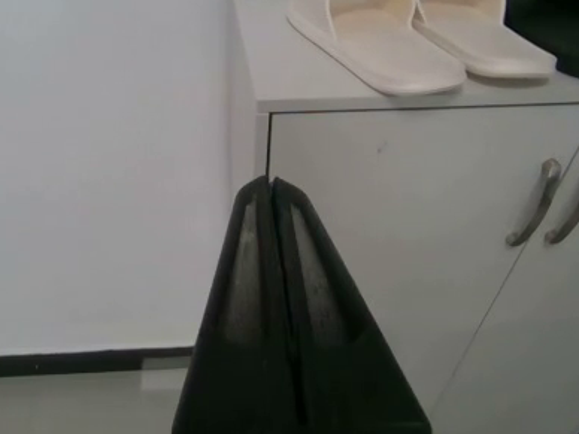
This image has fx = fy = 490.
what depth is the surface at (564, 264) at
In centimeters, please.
41.5 centimeters
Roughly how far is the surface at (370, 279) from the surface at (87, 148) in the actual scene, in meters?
0.344 meters
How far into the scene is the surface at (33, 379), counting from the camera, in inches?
29.9 inches
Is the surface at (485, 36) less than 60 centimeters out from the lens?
Yes
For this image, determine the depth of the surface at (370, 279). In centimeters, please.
38.2 centimeters
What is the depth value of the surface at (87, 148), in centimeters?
52.4 centimeters
